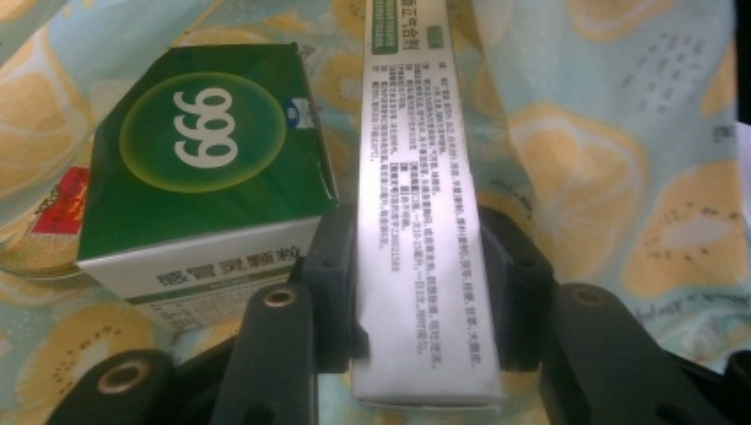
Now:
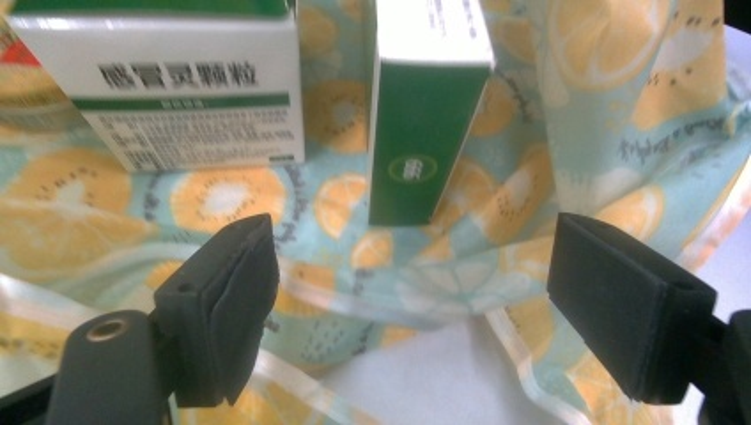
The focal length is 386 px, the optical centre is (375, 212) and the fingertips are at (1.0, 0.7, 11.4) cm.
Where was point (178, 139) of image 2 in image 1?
[222, 304]
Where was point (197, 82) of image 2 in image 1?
[246, 267]
